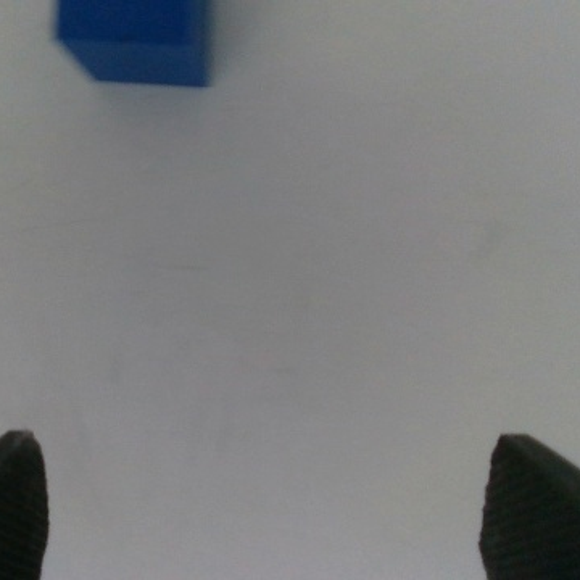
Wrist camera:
Before approaching the blue cube, the arm must first move 3.9 centimeters to the left and 6.6 centimeters up.
Projected onto the approach axis, the distance from the fingertips to the blue cube comes to 17.3 centimeters.
